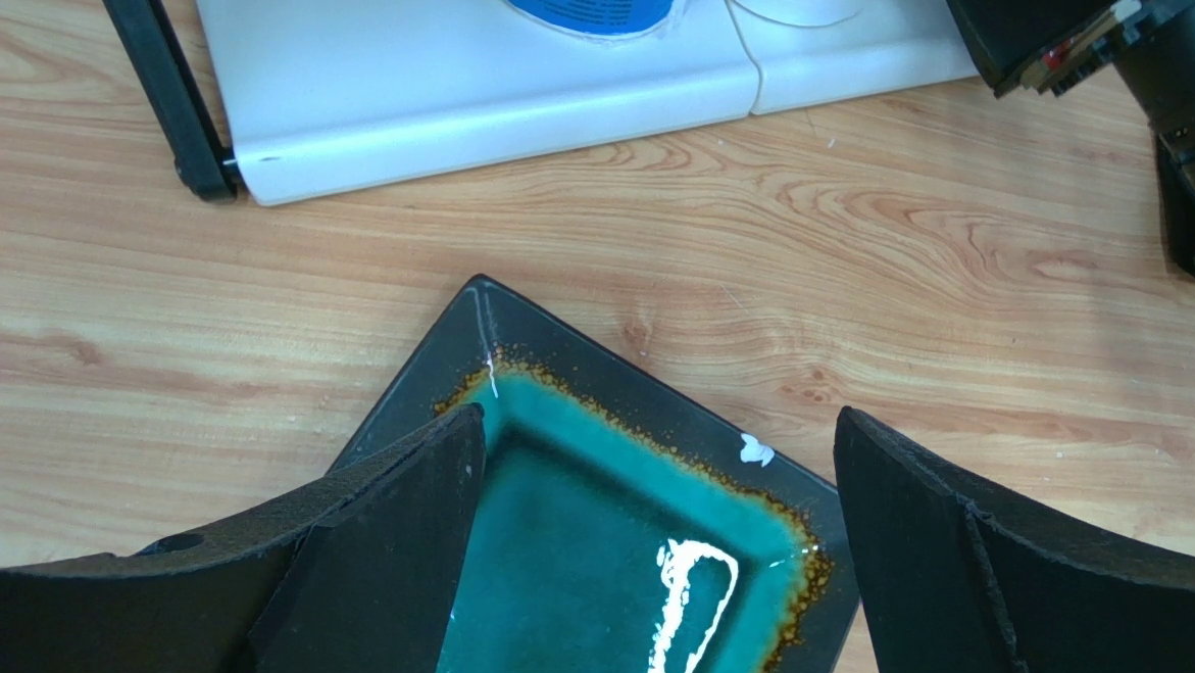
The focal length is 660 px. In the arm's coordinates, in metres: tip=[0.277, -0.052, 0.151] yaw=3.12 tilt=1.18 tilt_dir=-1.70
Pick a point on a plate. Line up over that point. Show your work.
Plate: pixel (613, 581)
Where the gripper would land: (576, 474)
Offset right in the image ≈ 0.017 m
Offset up in the image ≈ -0.043 m
Image right, in the arm's axes = (cos(yaw), sin(yaw)) = (cos(3.12), sin(3.12)) = (-1.000, 0.022)
Image up, in the arm's axes = (-sin(yaw), cos(yaw)) = (-0.022, -1.000)
Move = offset right * image right + offset up * image up = 0.017 * (-1.000, 0.022) + (-0.043) * (-0.022, -1.000) = (-0.016, 0.043) m
Goal = tip + move = (0.277, -0.052) + (-0.016, 0.043) = (0.261, -0.009) m
Distance to move = sqrt((-0.016)^2 + 0.043^2) = 0.046 m
Already lined up (within 0.02 m)? 0.046 >= 0.02, so no
